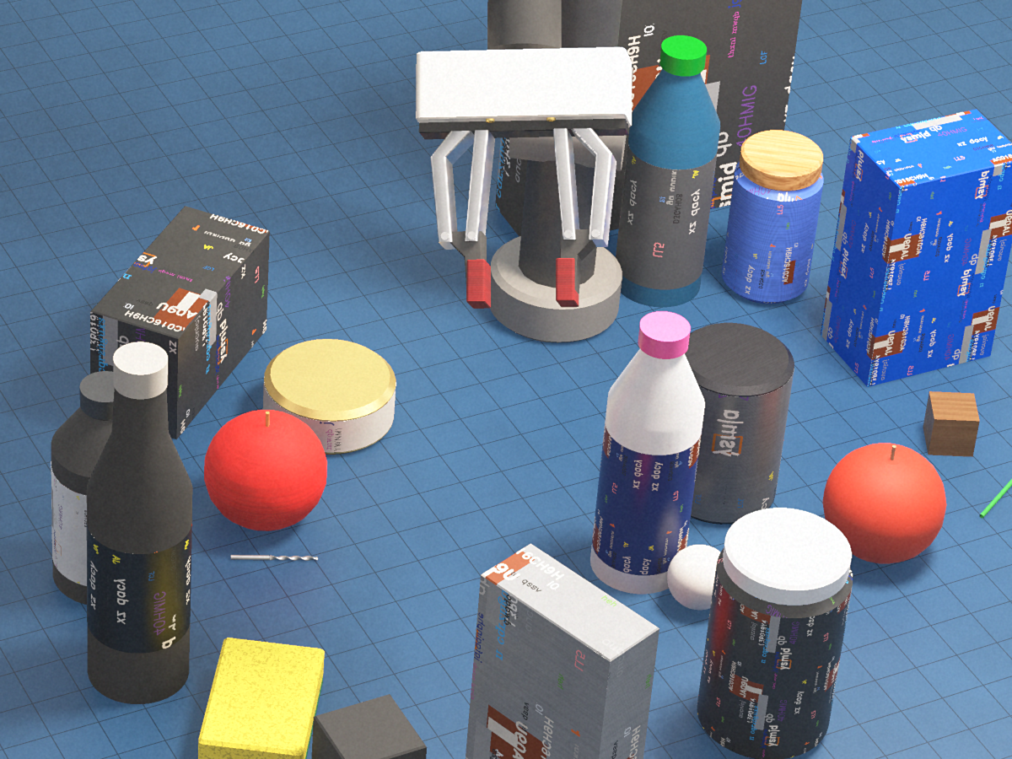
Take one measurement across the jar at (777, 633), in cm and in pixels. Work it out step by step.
True span: about 7.7 cm
Edges: (708, 624), (842, 643)
Apparent span = sqrt((842 - 708)^2 + (643 - 624)^2) = 135 px
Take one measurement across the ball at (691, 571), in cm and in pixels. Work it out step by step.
True span: about 3.8 cm
Edges: (685, 607), (696, 544)
Apparent span = sqrt((696 - 685)^2 + (607 - 544)^2) = 64 px
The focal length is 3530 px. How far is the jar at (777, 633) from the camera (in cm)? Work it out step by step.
Distance = focal length * true span / apparent span = 3530 * 7.7 / 135 = 201.3 cm
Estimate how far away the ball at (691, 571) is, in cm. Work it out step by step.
Distance = focal length * true span / apparent span = 3530 * 3.8 / 64 = 209.6 cm
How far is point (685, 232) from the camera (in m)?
2.378
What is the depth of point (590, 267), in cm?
236.8
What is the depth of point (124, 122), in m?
2.549
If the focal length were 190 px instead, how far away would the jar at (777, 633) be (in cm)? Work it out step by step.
Distance = focal length * true span / apparent span = 190 * 7.7 / 135 = 10.8 cm
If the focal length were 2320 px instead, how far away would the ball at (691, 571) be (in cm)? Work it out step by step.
Distance = focal length * true span / apparent span = 2320 * 3.8 / 64 = 137.8 cm
